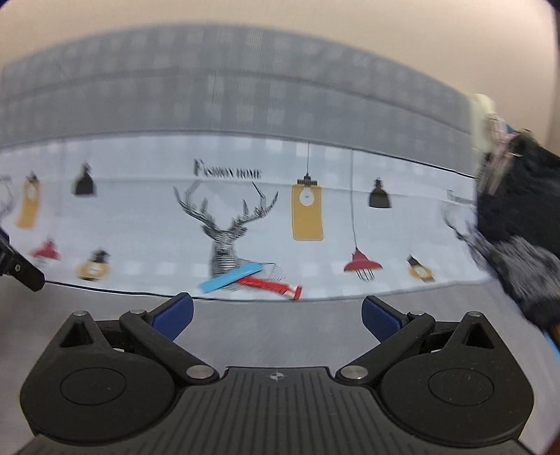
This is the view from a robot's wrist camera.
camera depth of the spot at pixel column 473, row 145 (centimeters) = 58
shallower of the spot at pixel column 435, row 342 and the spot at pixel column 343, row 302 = spot at pixel column 435, row 342
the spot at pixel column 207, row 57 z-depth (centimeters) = 41
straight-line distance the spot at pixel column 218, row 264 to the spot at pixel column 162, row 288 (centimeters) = 10
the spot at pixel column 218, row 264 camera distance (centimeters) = 42
